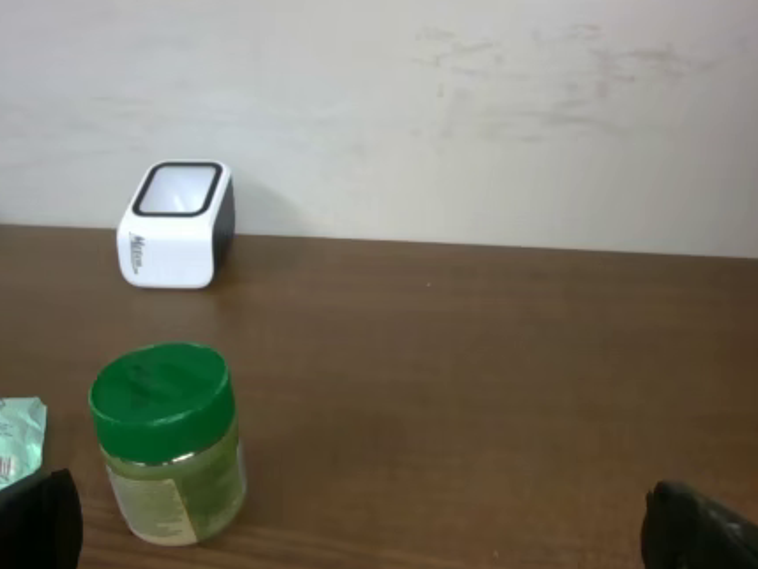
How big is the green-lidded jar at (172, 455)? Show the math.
Real size ≈ 10.1 cm
Edge pixels: (151, 346), (190, 544)
Size in pixels = √((190 − 151)² + (544 − 346)²) = 202 px
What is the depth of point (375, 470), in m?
0.34
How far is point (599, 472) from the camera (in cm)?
33.3
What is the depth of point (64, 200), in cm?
67.7
